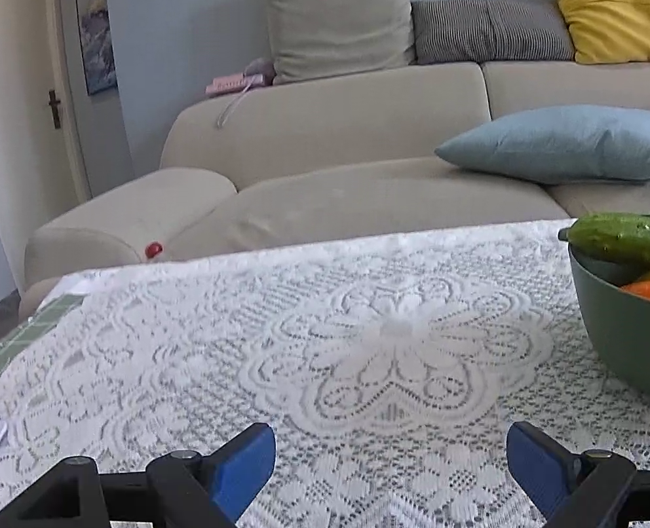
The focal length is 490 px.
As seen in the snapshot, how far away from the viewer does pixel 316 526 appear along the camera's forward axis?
8.80 inches

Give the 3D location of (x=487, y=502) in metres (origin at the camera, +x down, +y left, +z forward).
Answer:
(0.120, -0.080, 0.215)

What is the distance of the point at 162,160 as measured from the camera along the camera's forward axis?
4.818 feet

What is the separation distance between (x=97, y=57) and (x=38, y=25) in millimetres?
509

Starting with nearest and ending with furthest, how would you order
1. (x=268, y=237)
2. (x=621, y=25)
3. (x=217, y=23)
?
(x=268, y=237), (x=621, y=25), (x=217, y=23)

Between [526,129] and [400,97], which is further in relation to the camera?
[400,97]

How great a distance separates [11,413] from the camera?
1.250ft

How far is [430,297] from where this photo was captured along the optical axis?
0.459 metres

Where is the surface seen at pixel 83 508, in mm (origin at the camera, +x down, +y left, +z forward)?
(42, 46, 73)

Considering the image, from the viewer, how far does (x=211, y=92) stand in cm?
150.0

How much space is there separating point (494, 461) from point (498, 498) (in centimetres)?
2.8

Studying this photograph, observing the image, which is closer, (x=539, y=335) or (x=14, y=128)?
(x=539, y=335)

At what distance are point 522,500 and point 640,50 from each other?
1532mm

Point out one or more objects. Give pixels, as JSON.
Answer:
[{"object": "lace cloth", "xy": [322, 349]}]

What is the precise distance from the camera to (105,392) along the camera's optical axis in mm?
391

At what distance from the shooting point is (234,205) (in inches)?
41.14

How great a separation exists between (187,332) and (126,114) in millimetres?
1463

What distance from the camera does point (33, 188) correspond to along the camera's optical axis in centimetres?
243.6
